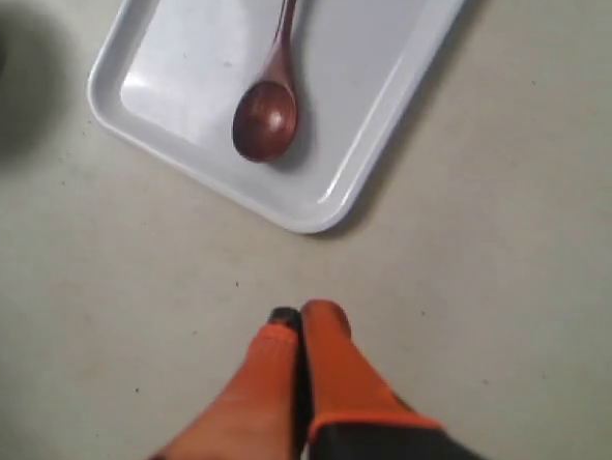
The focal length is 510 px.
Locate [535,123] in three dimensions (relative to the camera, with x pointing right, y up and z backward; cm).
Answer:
(12.4, 5.8, -27.8)

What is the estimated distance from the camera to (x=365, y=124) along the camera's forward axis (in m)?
0.299

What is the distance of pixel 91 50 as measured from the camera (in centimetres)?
34.0

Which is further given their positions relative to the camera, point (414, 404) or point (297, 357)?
point (414, 404)

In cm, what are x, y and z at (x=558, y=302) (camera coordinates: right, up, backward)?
(13.5, -3.8, -28.0)

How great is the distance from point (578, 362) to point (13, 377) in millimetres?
363

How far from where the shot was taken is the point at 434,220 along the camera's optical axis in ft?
0.963

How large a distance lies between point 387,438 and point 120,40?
12.79 inches

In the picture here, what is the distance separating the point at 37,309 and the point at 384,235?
245mm

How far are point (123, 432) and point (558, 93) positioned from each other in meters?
0.337

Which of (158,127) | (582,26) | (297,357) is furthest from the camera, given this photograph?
(158,127)

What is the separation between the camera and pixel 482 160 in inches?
11.25

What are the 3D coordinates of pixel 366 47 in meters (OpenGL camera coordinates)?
(0.035, 0.107, -0.296)

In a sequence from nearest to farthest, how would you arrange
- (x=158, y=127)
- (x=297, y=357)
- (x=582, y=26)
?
(x=297, y=357), (x=582, y=26), (x=158, y=127)

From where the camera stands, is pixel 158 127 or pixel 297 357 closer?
pixel 297 357

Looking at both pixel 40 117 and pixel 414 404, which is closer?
pixel 414 404

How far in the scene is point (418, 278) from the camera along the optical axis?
0.297 metres

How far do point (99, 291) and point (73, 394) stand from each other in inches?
2.89

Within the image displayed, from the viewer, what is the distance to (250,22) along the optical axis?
312 millimetres

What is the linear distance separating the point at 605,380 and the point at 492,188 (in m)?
0.116

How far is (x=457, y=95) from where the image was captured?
28.7 cm

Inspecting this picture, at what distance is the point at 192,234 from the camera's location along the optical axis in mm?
329

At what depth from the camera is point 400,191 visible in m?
0.297
